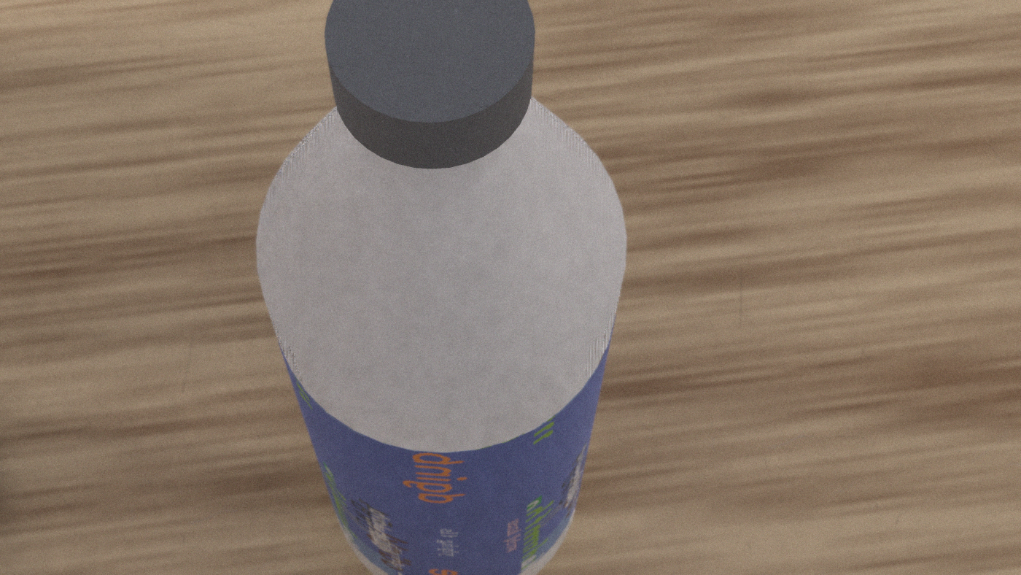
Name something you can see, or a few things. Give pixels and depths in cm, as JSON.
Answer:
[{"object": "bottle", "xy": [443, 289], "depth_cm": 23.3}]

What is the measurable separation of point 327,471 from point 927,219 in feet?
0.691

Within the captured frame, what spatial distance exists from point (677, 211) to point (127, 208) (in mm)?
166

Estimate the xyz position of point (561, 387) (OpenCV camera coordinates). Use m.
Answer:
(0.009, 0.018, 0.262)

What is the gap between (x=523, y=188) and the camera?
229 mm

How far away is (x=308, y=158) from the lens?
0.244 meters

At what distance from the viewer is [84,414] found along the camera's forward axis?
408 mm

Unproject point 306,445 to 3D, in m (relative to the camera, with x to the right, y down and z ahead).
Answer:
(-0.057, 0.044, 0.405)

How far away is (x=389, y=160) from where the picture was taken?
0.694 ft

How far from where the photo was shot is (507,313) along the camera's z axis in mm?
240

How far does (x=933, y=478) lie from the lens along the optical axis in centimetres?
40.4

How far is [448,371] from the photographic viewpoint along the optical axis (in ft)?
0.803

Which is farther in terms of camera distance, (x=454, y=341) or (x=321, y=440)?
(x=321, y=440)

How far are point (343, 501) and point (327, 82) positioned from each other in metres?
0.165

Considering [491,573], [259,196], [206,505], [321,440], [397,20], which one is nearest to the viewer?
[397,20]

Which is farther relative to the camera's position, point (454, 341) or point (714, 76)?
point (714, 76)

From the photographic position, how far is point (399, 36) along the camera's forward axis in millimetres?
205

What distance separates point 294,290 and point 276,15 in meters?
0.237
